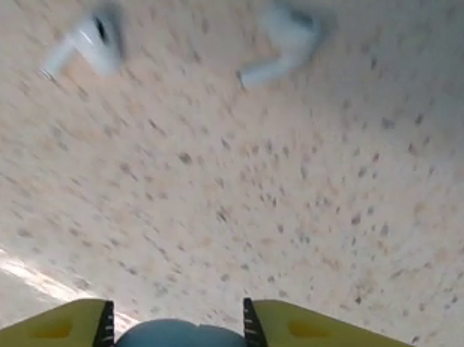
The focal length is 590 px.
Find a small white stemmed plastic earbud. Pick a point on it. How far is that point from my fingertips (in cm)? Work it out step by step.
Where the fingertips would meet: pixel (179, 329), depth ≈ 9.3 cm
Small white stemmed plastic earbud: pixel (96, 36), depth ≈ 20.8 cm
Forward = object depth - fingertip depth = 20.8 - 9.3 = 11.5 cm
Right of the fingertips ≈ -2.7 cm
Down from the fingertips ≈ -6.1 cm
Straight-line distance = sqrt(forward^2 + right^2 + down^2) = sqrt(11.5^2 + (-2.7)^2 + (-6.1)^2) = 13.3 cm
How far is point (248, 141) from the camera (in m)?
0.209
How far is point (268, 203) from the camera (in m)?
0.207
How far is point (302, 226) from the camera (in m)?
0.205
